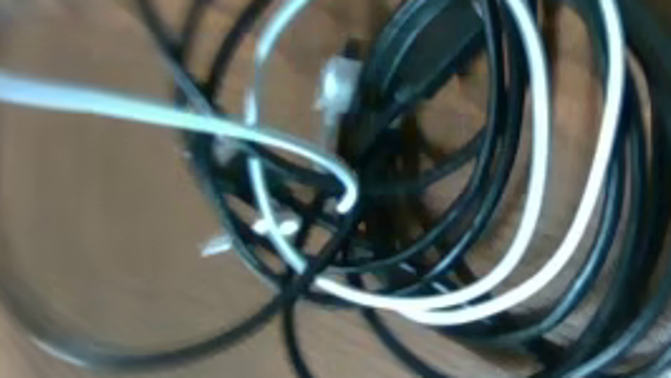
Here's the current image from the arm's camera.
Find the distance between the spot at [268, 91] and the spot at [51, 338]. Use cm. 20.3 cm.
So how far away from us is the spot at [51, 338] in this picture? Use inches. 17.0 in.
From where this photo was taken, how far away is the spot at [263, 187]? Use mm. 264 mm.
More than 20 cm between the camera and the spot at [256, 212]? Yes.
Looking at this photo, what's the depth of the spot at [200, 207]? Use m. 0.334 m.
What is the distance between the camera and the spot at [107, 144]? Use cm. 38.7 cm.
